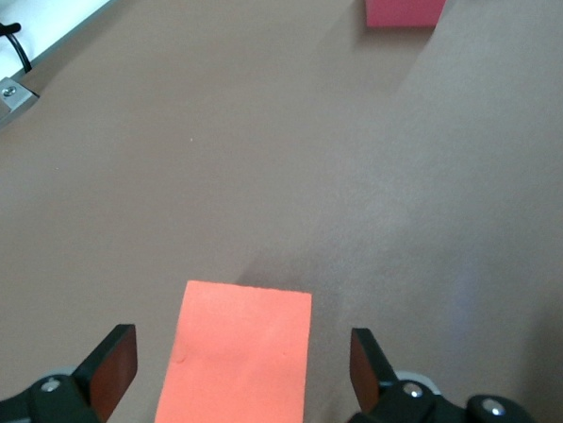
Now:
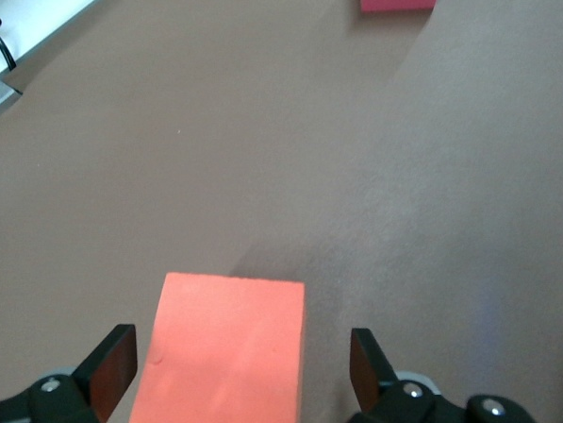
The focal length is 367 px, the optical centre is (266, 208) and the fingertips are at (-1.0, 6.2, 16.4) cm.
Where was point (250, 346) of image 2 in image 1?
[263, 349]
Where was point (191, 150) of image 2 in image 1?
[202, 158]
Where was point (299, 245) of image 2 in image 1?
[304, 253]
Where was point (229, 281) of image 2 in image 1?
[244, 290]
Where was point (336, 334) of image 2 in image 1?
[336, 336]
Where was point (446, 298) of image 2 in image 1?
[438, 306]
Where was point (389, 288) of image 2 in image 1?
[386, 295]
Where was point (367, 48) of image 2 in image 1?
[371, 64]
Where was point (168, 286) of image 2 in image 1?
[189, 293]
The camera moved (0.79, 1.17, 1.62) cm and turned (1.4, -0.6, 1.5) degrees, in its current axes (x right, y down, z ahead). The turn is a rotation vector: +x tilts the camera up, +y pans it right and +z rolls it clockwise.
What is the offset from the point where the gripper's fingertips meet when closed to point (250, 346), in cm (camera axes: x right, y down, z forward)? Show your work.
Same point in image 1: (263, 349)
Lens distortion: small
With the camera's turn undone = (263, 349) rotated by (-1.4, 0.6, -1.5) degrees = (271, 359)
Disparity in x = 271 - 250 = 21 px
Pixels from centre = 271 - 266 = 5 px
Depth = (focal length * move right - pixels from centre * move ahead) / disparity = (367 * 0.79 - 5 * 1.62) / 21 = (289.93 - 8.1) / 21 = 281.83 / 21 = 13.4 cm
Right of the camera = (x - centre x) * depth / focal length = (250 - 266) * 13.4 / 367 = -0.6 cm
Down from the camera = (y - centre y) * depth / focal length = (346 - 208) * 13.4 / 367 = 5.0 cm
Offset = (right, down, depth) - fingertips = (-0.6, 5.0, 13.4) - (-1.0, 6.2, 16.4) = (0.4, -1.2, -3.0) cm
Between the fingers? maybe
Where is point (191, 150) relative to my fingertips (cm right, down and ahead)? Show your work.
Same point in image 1: (202, 158)
Lens distortion: small
With the camera's turn undone = (202, 158) rotated by (-1.4, 0.6, -1.5) degrees = (205, 169)
Disparity in y = 169 - 150 = 19 px
Pixels from centre = 169 - 208 = -39 px
Depth = (focal length * move down - pixels from centre * move ahead) / disparity = (367 * 1.17 - (-39) * 1.62) / 19 = (429.39 - (-63.18)) / 19 = 492.57 / 19 = 25.9 cm
Right of the camera = (x - centre x) * depth / focal length = (191 - 266) * 25.9 / 367 = -5.3 cm
Down from the camera = (y - centre y) * depth / focal length = (150 - 208) * 25.9 / 367 = -4.1 cm
Offset = (right, down, depth) - fingertips = (-5.3, -4.1, 25.9) - (-1.0, 6.2, 16.4) = (-4.3, -10.3, 9.5) cm
Between the fingers? no
